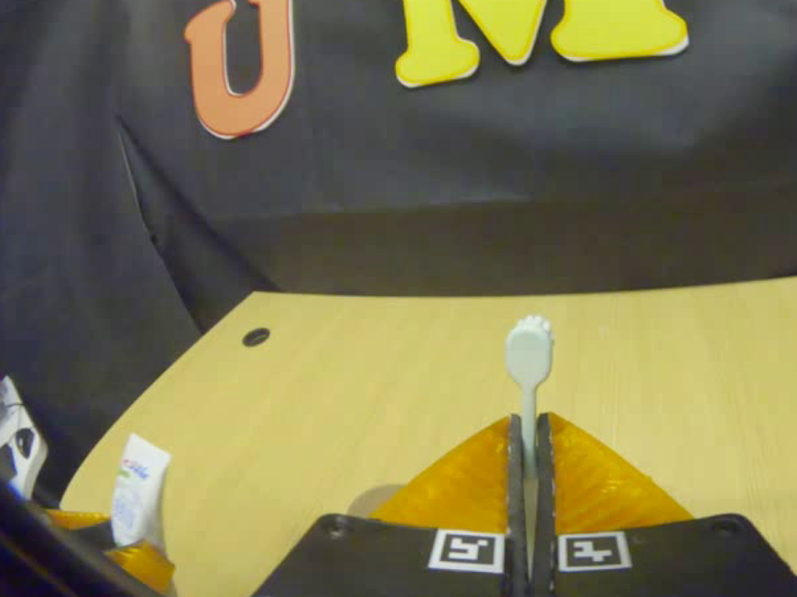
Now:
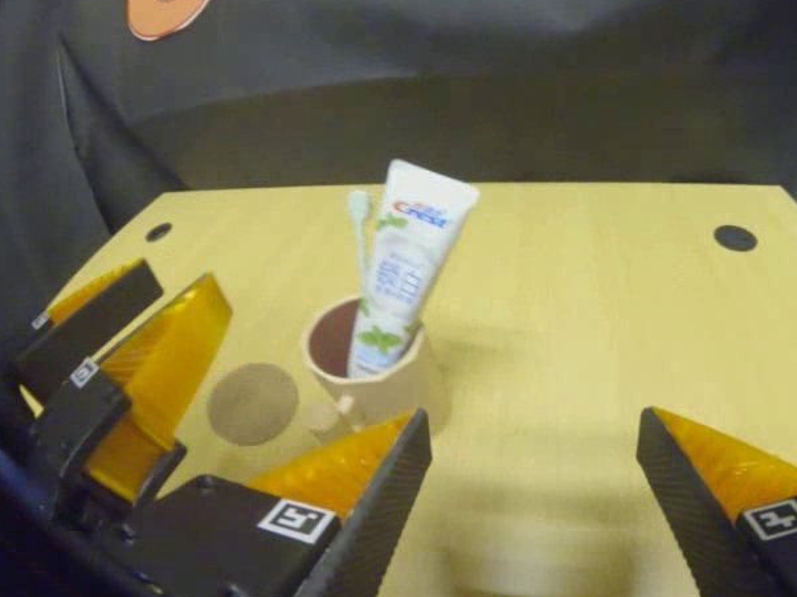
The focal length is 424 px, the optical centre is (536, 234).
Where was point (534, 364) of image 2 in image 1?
[676, 480]
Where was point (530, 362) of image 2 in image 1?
[672, 478]
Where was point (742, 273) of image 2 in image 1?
out of view
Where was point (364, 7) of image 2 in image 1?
[463, 121]
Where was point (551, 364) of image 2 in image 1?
[691, 479]
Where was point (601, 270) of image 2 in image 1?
[726, 383]
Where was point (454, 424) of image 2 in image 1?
hidden
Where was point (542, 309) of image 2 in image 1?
[677, 426]
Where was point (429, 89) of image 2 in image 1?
[540, 205]
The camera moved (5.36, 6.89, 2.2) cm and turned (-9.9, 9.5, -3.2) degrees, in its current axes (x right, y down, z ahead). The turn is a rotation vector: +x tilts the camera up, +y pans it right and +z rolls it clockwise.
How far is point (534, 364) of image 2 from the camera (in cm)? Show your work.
Match in image 1: (676, 480)
Lens distortion: too large to triangulate
Depth by eye ≈ 30.5 cm
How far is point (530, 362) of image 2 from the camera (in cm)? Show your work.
Match in image 1: (672, 478)
Lens distortion: too large to triangulate
Depth by eye ≈ 30.7 cm
